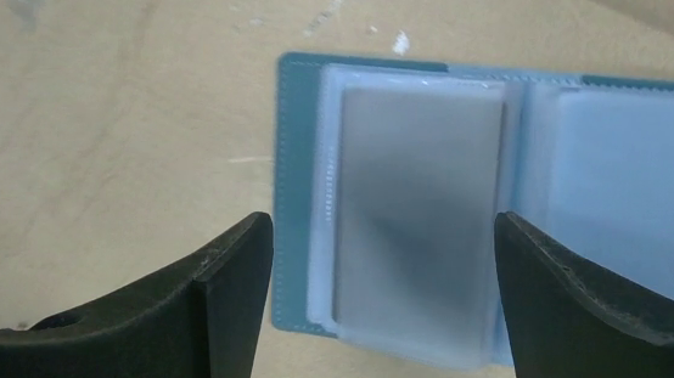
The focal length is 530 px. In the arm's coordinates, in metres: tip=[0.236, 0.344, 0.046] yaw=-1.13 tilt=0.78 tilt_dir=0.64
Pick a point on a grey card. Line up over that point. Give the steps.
Grey card: pixel (416, 197)
Going straight down, the gripper lands at: (402, 201)
Offset right in the image ≈ 0.005 m
Offset up in the image ≈ 0.002 m
Image right, in the arm's axes = (cos(yaw), sin(yaw)) = (cos(-1.13), sin(-1.13)) = (0.427, -0.904)
Image up, in the arm's axes = (-sin(yaw), cos(yaw)) = (0.904, 0.427)
Move = offset right * image right + offset up * image up = 0.005 * (0.427, -0.904) + 0.002 * (0.904, 0.427) = (0.004, -0.004) m
Goal = tip + move = (0.236, 0.344) + (0.004, -0.004) = (0.240, 0.340) m
Distance to move = sqrt(0.004^2 + (-0.004)^2) = 0.006 m
Lined up before the move (within 0.02 m)? 0.006 < 0.02, so yes
